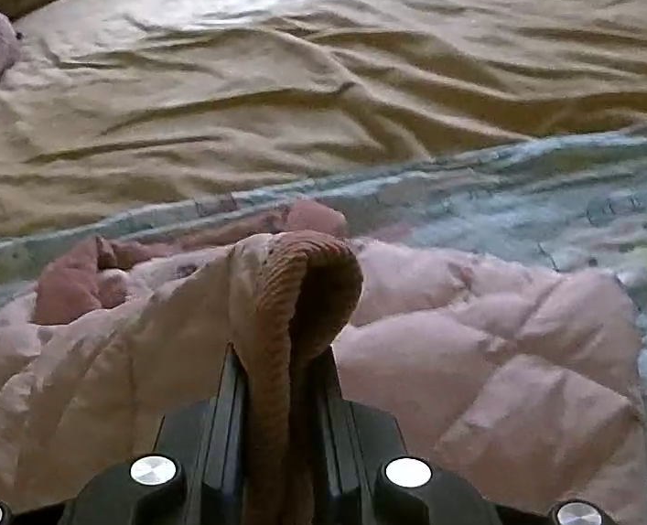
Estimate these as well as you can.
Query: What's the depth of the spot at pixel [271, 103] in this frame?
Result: Roughly 599mm.
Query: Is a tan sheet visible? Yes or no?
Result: Yes.
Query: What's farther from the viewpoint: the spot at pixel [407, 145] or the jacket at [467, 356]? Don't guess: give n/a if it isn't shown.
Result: The spot at pixel [407, 145].
